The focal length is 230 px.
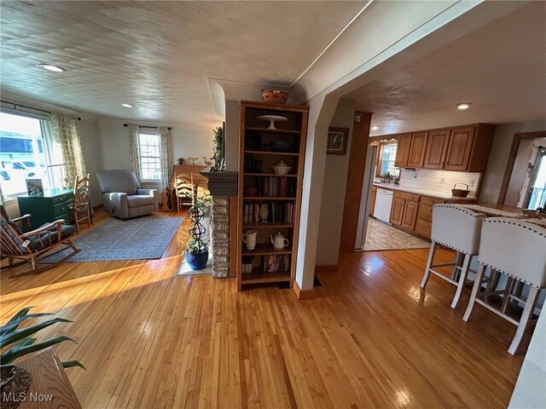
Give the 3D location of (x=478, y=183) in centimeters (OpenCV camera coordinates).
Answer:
(373, -38, 409)

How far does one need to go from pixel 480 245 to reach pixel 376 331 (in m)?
1.27

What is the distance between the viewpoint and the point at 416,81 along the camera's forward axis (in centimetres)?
203

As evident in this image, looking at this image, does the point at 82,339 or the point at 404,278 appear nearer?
the point at 82,339

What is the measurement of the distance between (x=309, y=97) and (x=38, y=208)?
434 cm

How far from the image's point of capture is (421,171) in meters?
5.14

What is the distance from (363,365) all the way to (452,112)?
3427 mm

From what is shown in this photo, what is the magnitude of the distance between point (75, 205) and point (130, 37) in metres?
3.71

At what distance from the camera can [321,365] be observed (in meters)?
1.67

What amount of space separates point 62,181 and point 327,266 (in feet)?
17.1

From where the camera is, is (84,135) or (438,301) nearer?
(438,301)

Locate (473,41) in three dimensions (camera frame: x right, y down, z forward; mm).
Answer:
(1204, -983, 1354)

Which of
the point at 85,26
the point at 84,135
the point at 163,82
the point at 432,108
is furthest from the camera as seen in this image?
the point at 84,135

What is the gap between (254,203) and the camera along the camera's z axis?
8.52ft

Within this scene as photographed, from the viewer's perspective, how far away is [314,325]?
2.07 meters

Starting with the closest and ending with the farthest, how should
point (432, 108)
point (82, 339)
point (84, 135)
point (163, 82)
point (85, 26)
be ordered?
1. point (85, 26)
2. point (82, 339)
3. point (163, 82)
4. point (432, 108)
5. point (84, 135)

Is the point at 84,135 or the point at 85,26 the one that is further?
the point at 84,135

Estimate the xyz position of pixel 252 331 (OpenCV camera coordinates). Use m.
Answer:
(-0.17, 1.11, 1.96)

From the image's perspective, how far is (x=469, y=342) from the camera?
1.95 m

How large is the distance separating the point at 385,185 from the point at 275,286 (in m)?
4.23

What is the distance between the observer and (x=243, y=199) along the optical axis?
2500mm

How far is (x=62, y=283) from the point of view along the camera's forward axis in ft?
8.30

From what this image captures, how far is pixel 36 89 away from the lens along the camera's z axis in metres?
3.00
